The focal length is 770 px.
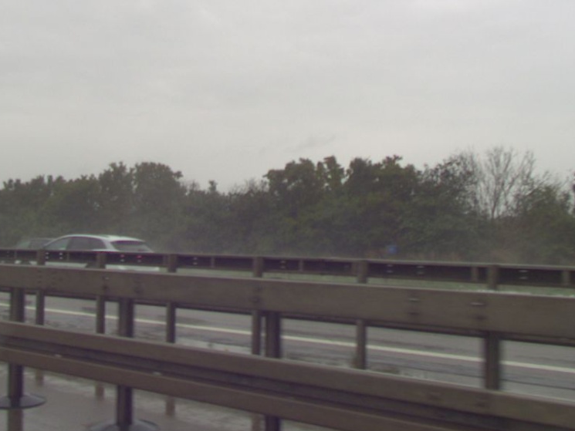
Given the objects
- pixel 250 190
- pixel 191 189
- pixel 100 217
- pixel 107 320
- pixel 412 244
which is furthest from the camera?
pixel 100 217

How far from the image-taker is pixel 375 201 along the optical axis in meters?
31.6

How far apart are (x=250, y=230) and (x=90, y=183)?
1120 cm

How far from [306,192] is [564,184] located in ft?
32.8

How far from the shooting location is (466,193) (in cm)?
3145

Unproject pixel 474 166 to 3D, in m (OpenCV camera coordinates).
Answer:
(7.44, -1.95, 32.26)

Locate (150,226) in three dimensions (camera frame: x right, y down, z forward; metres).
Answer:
(-7.03, 0.53, 38.86)

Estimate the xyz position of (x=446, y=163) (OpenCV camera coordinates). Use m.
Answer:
(6.28, -2.02, 31.89)

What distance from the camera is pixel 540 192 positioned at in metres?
28.2

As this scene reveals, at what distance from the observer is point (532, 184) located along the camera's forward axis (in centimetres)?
2901

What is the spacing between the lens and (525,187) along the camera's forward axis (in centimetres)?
2887

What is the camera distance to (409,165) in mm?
33793

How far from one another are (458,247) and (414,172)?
460cm

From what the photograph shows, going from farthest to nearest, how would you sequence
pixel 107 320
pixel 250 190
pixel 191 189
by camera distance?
pixel 191 189 > pixel 250 190 > pixel 107 320

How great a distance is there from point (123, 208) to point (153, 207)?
2814 mm

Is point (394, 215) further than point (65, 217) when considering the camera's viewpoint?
No

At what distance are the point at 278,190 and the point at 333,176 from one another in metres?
2.59

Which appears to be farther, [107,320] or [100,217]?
[100,217]

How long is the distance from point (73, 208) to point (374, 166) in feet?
60.4

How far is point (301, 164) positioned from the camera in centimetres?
3309

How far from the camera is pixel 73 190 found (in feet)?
140

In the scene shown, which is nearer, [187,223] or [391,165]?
[391,165]

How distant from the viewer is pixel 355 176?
34330 millimetres
